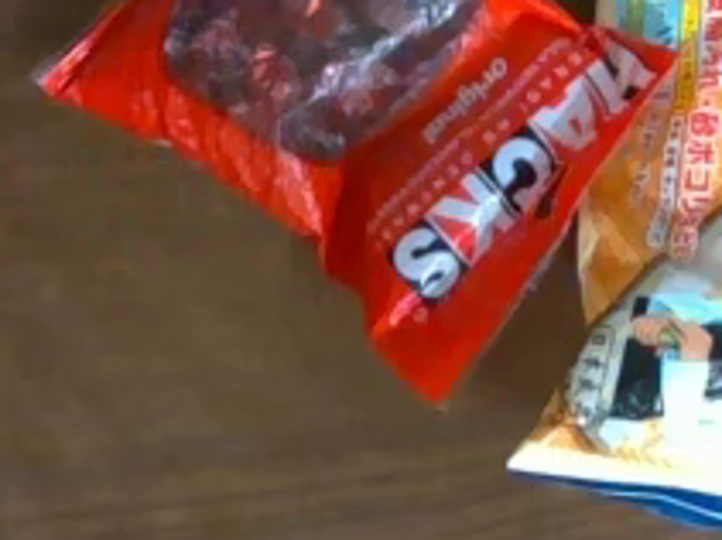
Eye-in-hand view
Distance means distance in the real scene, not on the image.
How far is the spot at (299, 193) from the spot at (207, 350)?
About 6.2 cm, straight-line.
Give the depth of the spot at (207, 350) relative to the camera.
I'd say 35.1 cm.
If I'm looking through this camera, how far away is the spot at (299, 193)?
It's roughly 32.2 cm from the lens.
what's the real distance the spot at (703, 206) to the spot at (473, 49)
Looks like 7.7 cm.
Compute the norm of the vector from the spot at (569, 66) to the spot at (179, 90).
That's roughly 10.6 cm.
What depth would a depth sensor at the camera report for the spot at (473, 49)?
It's 30.9 cm away.
From this vantage point, how far off is the spot at (703, 206)?
It's about 28.5 cm away.
